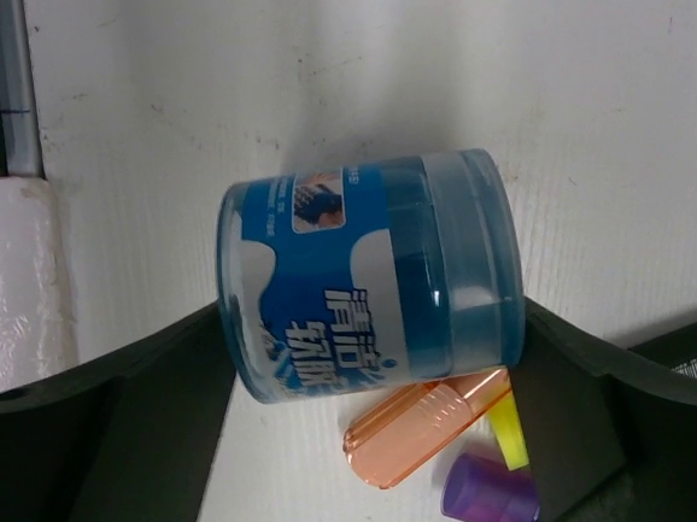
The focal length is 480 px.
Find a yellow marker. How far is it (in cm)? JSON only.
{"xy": [502, 416], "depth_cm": 17.3}
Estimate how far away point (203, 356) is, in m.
0.117
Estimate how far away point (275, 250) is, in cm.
10.0
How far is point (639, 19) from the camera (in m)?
0.158
